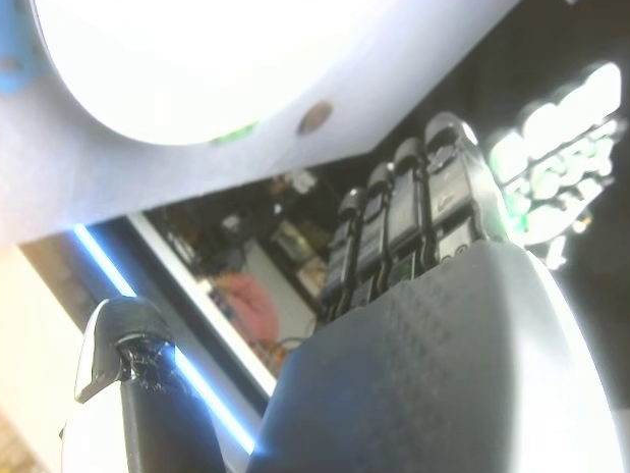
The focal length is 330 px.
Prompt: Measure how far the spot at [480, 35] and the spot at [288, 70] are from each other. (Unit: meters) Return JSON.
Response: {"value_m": 0.467}

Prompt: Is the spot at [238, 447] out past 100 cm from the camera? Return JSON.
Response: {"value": false}

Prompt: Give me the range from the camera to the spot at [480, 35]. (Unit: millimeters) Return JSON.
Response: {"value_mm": 546}

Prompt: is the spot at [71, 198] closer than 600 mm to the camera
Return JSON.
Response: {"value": true}

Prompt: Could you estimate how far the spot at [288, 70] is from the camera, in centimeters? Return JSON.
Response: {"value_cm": 24.9}

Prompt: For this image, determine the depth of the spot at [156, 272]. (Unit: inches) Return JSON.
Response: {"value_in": 20.1}

